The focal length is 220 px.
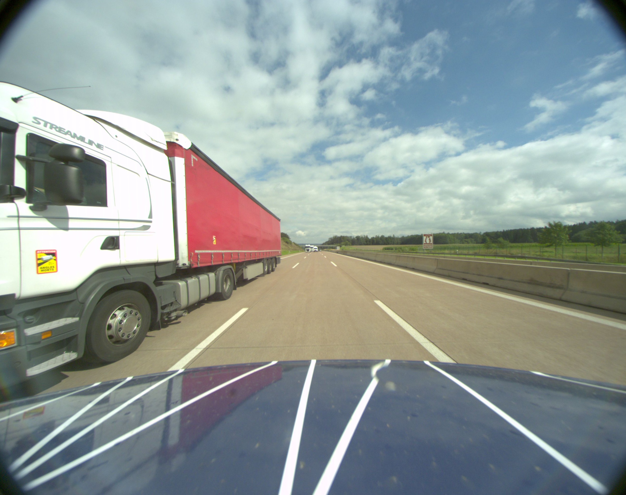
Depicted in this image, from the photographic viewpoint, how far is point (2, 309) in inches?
83.6

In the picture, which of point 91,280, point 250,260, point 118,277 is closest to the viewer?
point 91,280

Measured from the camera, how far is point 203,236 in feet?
17.9

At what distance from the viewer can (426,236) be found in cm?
5394

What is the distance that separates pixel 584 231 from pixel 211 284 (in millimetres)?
71490

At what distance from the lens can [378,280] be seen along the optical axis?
10792 mm

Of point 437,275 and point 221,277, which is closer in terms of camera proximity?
point 221,277

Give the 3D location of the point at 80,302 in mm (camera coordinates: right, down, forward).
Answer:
(-2858, 642, 2687)

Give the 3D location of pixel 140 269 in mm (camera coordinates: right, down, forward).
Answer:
(-2827, 312, 3571)

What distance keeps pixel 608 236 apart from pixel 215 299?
70.5 meters

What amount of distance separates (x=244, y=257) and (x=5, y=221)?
6560 millimetres

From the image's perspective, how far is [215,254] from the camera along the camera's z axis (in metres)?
6.18

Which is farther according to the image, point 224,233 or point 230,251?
point 230,251

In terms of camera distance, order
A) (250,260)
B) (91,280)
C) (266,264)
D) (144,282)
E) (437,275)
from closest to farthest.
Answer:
(91,280) → (144,282) → (250,260) → (437,275) → (266,264)

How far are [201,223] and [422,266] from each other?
40.0 feet

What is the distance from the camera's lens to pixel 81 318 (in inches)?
110

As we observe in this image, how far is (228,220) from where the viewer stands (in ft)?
23.3

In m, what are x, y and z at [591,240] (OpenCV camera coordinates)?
(57.42, -1.90, 45.57)

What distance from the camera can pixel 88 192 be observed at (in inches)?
99.8

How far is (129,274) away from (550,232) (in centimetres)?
7395

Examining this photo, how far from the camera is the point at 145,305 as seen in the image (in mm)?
3726

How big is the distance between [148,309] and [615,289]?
932 cm

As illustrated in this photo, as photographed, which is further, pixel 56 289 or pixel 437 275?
pixel 437 275
